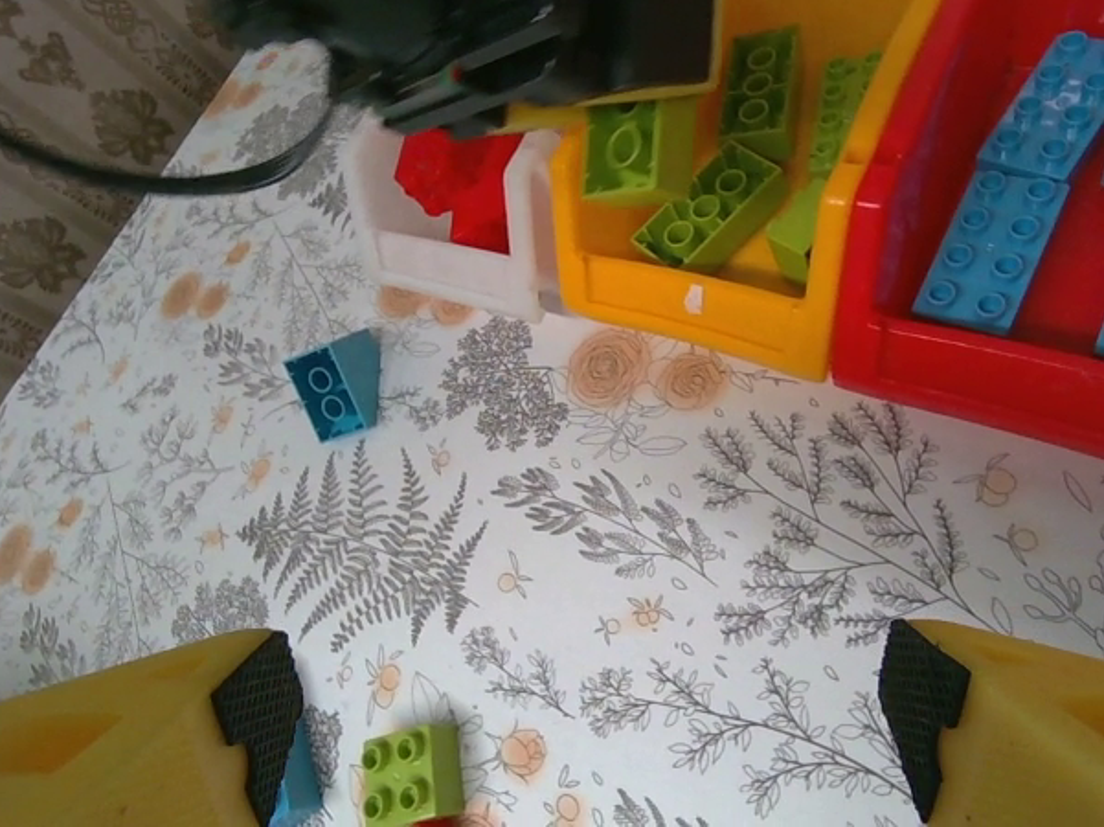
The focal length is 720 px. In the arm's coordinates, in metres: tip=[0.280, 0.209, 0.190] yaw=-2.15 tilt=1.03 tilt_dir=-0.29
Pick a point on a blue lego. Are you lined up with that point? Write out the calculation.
Blue lego: at (976, 283)
Where the gripper would land if lowered vertically: (817, 737)
Gap right in the image ≈ 0.082 m
Gap up in the image ≈ 0.137 m
Image right, in the arm's axes = (cos(yaw), sin(yaw)) = (cos(-2.15), sin(-2.15)) = (-0.547, -0.837)
Image up, in the arm's axes = (-sin(yaw), cos(yaw)) = (0.837, -0.547)
Move = gap right × image right + gap up × image up = 0.082 × (-0.547, -0.837) + 0.137 × (0.837, -0.547) = (0.070, -0.144) m
Target = tip + move = (0.280, 0.209) + (0.070, -0.144) = (0.350, 0.065) m
Distance to move = √(0.070² + (-0.144)²) = 0.160 m
Lined up (within 0.02 m)? 0.160 ≥ 0.02, so no
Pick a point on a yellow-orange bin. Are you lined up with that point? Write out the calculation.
Yellow-orange bin: at (858, 0)
Where the gripper would land if lowered vertically: (817, 737)
Gap right in the image ≈ 0.074 m
Gap up in the image ≈ 0.276 m
Image right, in the arm's axes = (cos(yaw), sin(yaw)) = (cos(-2.15), sin(-2.15)) = (-0.547, -0.837)
Image up, in the arm's axes = (-sin(yaw), cos(yaw)) = (0.837, -0.547)
Move = gap right × image right + gap up × image up = 0.074 × (-0.547, -0.837) + 0.276 × (0.837, -0.547) = (0.191, -0.213) m
Target = tip + move = (0.280, 0.209) + (0.191, -0.213) = (0.471, -0.004) m
Distance to move = √(0.191² + (-0.213)²) = 0.286 m
Lined up (within 0.02 m)? 0.286 ≥ 0.02, so no
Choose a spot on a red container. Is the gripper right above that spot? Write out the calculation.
Red container: at (1038, 381)
Where the gripper would land if lowered vertically: (817, 737)
Gap right in the image ≈ 0.086 m
Gap up in the image ≈ 0.088 m
Image right, in the arm's axes = (cos(yaw), sin(yaw)) = (cos(-2.15), sin(-2.15)) = (-0.547, -0.837)
Image up, in the arm's axes = (-sin(yaw), cos(yaw)) = (0.837, -0.547)
Move = gap right × image right + gap up × image up = 0.086 × (-0.547, -0.837) + 0.088 × (0.837, -0.547) = (0.027, -0.120) m
Target = tip + move = (0.280, 0.209) + (0.027, -0.120) = (0.307, 0.089) m
Distance to move = √(0.027² + (-0.120)²) = 0.123 m
Lined up (within 0.02 m)? 0.123 ≥ 0.02, so no
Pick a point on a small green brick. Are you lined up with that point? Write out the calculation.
Small green brick: at (414, 785)
Where the gripper would land if lowered vertically: (817, 737)
Gap right in the image ≈ -0.141 m
Gap up in the image ≈ -0.011 m
Image right, in the arm's axes = (cos(yaw), sin(yaw)) = (cos(-2.15), sin(-2.15)) = (-0.547, -0.837)
Image up, in the arm's axes = (-sin(yaw), cos(yaw)) = (0.837, -0.547)
Move = gap right × image right + gap up × image up = -0.141 × (-0.547, -0.837) + (-0.011) × (0.837, -0.547) = (0.068, 0.124) m
Target = tip + move = (0.280, 0.209) + (0.068, 0.124) = (0.348, 0.333) m
Distance to move = √(0.068² + 0.124²) = 0.141 m
Lined up (within 0.02 m)? 0.141 ≥ 0.02, so no
